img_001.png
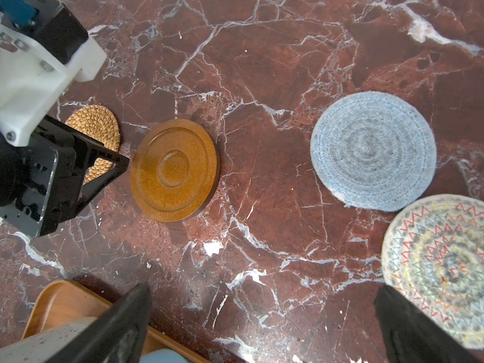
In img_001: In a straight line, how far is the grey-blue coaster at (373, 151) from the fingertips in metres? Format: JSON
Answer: {"value_m": 0.169}
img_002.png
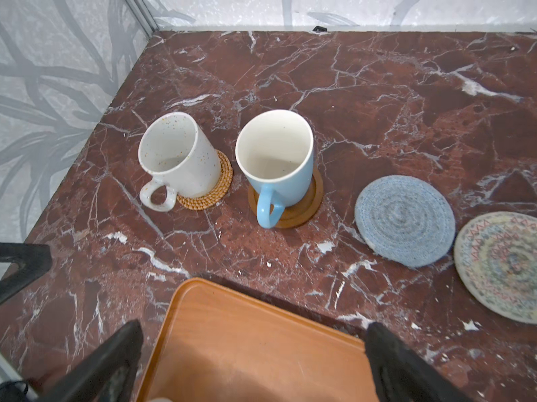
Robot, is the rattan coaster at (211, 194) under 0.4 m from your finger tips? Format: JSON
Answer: {"value": true}
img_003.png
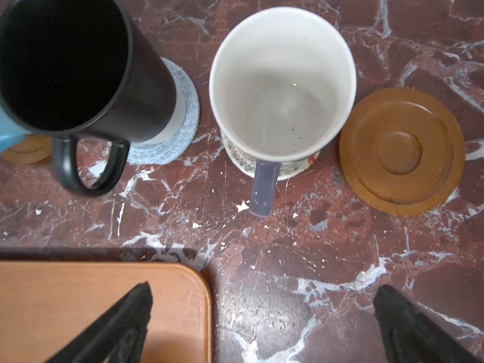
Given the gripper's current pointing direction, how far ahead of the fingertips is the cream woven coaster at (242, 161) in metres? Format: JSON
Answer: {"value_m": 0.136}
